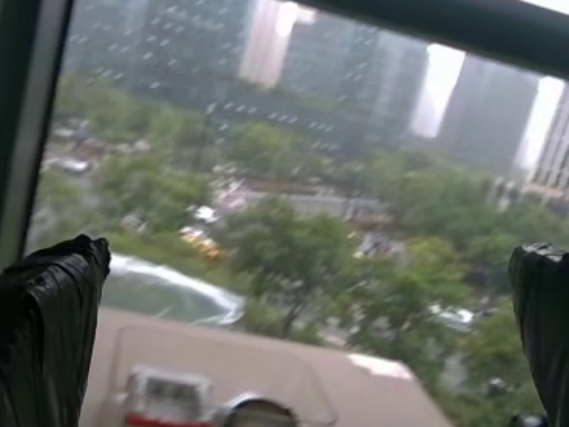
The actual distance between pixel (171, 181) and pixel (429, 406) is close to 0.558 m.
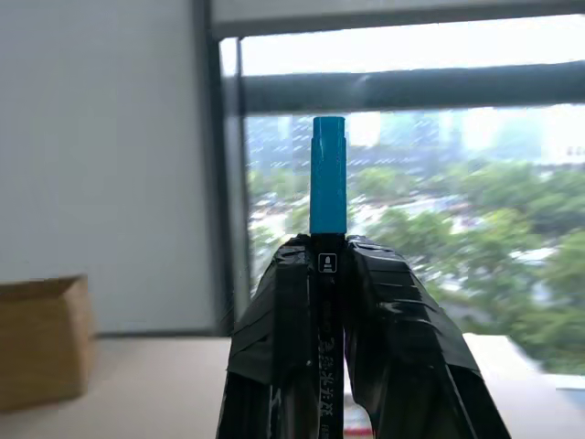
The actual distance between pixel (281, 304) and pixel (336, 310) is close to 0.026 m.
